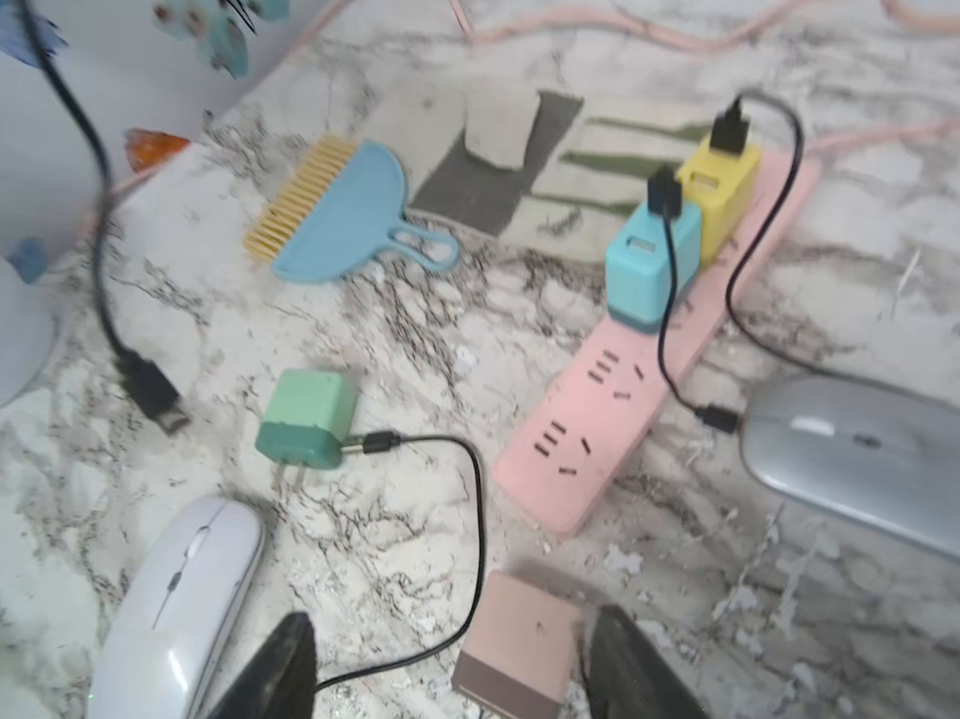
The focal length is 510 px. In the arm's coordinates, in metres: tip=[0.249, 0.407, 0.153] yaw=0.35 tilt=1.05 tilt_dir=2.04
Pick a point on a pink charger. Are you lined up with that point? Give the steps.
Pink charger: pixel (518, 648)
Spot straight below the gripper: (510, 674)
Offset right in the picture ≈ 0.003 m
Offset up in the picture ≈ 0.008 m
Picture right, in the arm's axes = (cos(yaw), sin(yaw)) = (cos(0.35), sin(0.35)) = (0.939, 0.343)
Picture up, in the arm's axes = (-sin(yaw), cos(yaw)) = (-0.343, 0.939)
Move = offset right · picture right + offset up · picture up = 0.003 · (0.939, 0.343) + 0.008 · (-0.343, 0.939) = (0.000, 0.009) m
New position = tip + move = (0.249, 0.407) + (0.000, 0.009) = (0.249, 0.416) m
Length of the move = √(0.000² + 0.009²) = 0.009 m
Lined up (within 0.02 m)? 0.009 < 0.02, so yes
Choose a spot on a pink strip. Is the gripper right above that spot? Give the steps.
Pink strip: pixel (598, 435)
Spot straight below the gripper: (510, 674)
Offset right in the picture ≈ 0.045 m
Offset up in the picture ≈ 0.086 m
Picture right, in the arm's axes = (cos(yaw), sin(yaw)) = (cos(0.35), sin(0.35)) = (0.939, 0.343)
Picture up, in the arm's axes = (-sin(yaw), cos(yaw)) = (-0.343, 0.939)
Move = offset right · picture right + offset up · picture up = 0.045 · (0.939, 0.343) + 0.086 · (-0.343, 0.939) = (0.013, 0.096) m
New position = tip + move = (0.249, 0.407) + (0.013, 0.096) = (0.262, 0.503) m
Length of the move = √(0.013² + 0.096²) = 0.097 m
Lined up (within 0.02 m)? 0.097 ≥ 0.02, so no
